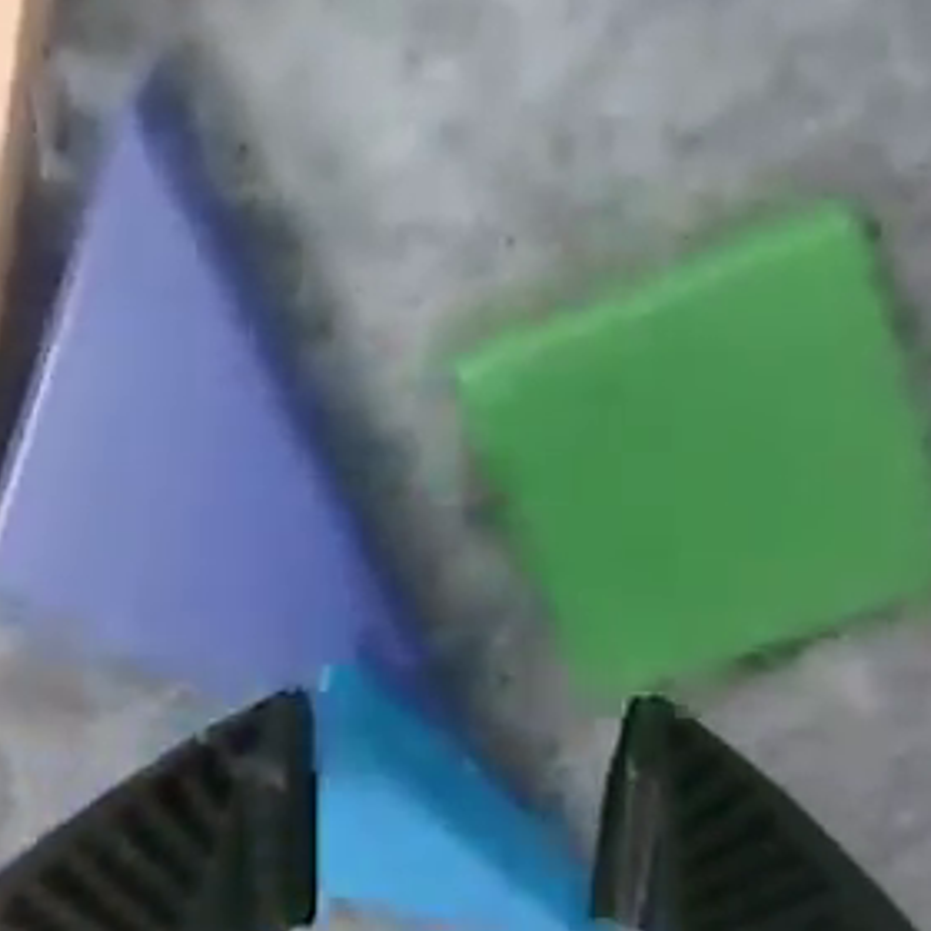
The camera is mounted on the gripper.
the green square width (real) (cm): 3.8
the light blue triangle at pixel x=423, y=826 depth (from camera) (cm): 13.7
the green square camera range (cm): 13.3
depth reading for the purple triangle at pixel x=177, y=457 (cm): 13.1
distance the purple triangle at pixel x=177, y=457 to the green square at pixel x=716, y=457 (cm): 4.7
